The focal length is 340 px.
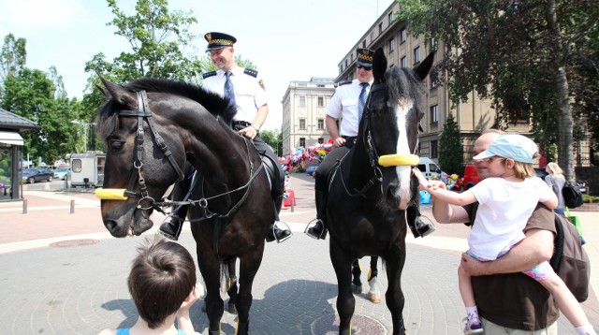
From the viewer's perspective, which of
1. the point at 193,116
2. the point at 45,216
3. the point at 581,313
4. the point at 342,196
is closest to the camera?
the point at 581,313

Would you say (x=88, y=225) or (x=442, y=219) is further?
(x=88, y=225)

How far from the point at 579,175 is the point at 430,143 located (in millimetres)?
13632

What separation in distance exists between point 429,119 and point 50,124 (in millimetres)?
41661

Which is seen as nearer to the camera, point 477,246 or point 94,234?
point 477,246

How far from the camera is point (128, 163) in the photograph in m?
2.18

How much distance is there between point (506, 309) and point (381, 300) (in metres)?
2.86

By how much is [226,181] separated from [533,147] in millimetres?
2257

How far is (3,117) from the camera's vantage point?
17.4m

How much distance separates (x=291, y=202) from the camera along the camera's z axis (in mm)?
14305

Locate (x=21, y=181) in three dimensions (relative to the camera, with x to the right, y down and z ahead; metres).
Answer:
(-15.52, 0.76, 18.89)

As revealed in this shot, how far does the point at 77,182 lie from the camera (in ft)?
89.8

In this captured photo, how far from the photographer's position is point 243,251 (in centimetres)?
323

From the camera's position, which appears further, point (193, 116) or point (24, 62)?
point (24, 62)

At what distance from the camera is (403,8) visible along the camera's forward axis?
24.0 m

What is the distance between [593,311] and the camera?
4.22 m

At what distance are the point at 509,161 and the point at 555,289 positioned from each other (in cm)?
79

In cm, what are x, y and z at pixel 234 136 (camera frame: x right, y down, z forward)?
(-58, -28, 303)

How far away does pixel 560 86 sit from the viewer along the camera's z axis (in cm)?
1489

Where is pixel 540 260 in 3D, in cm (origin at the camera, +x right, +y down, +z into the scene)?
(139, 54, 196)

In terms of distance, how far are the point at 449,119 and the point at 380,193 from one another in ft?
93.4

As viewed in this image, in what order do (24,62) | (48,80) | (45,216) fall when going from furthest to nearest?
(24,62), (48,80), (45,216)

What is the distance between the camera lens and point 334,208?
337 cm
